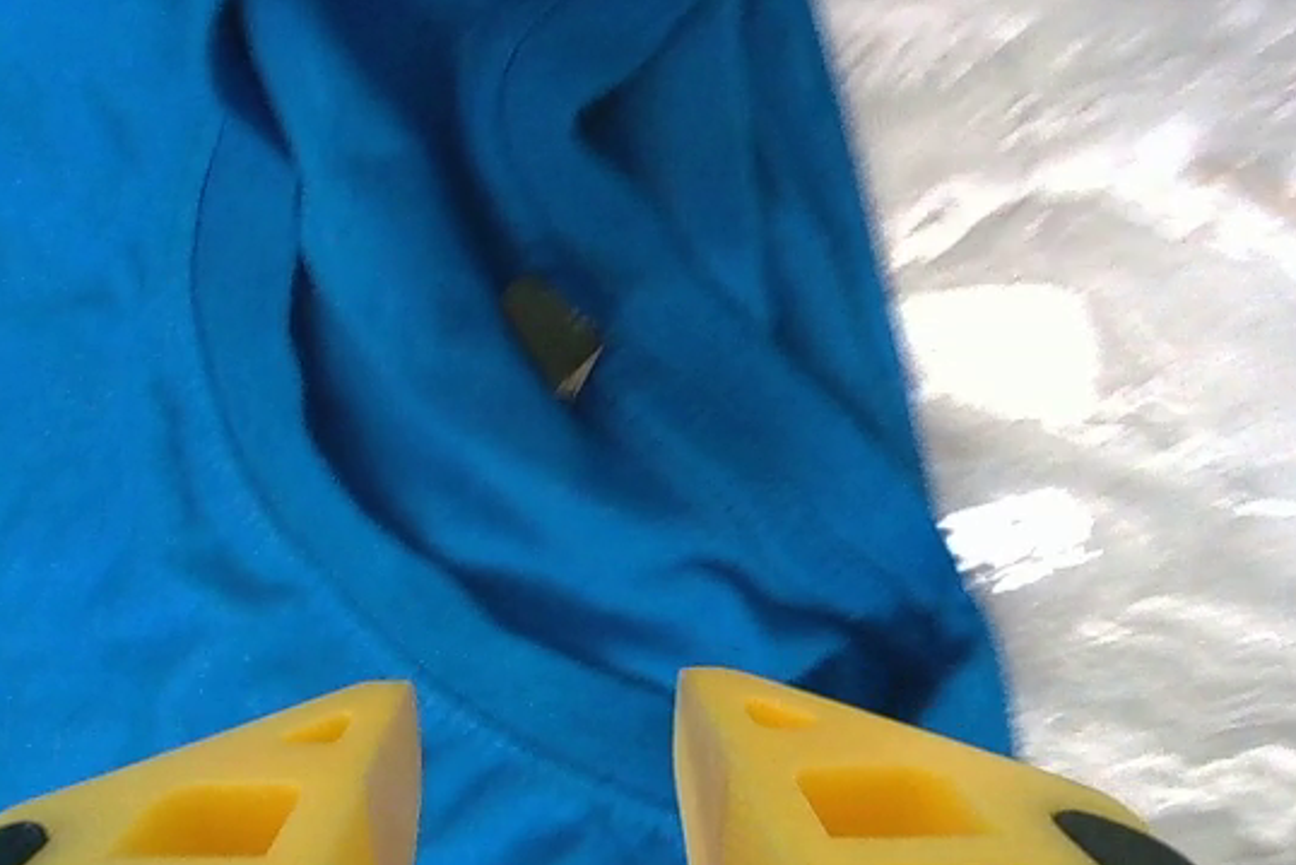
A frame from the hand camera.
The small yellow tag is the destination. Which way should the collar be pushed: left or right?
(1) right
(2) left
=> 1
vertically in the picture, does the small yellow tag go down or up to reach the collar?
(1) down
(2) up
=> 1
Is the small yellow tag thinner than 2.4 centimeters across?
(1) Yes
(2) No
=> 1
